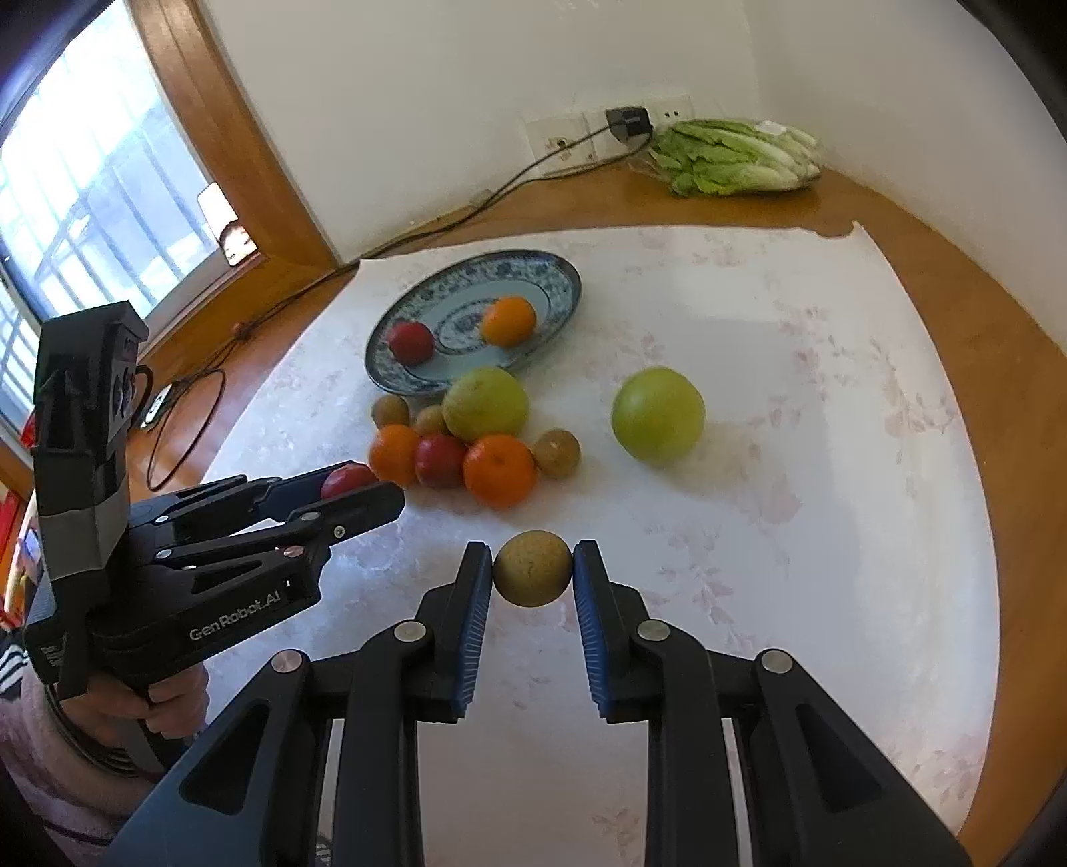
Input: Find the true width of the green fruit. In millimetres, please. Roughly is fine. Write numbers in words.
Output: forty-five millimetres
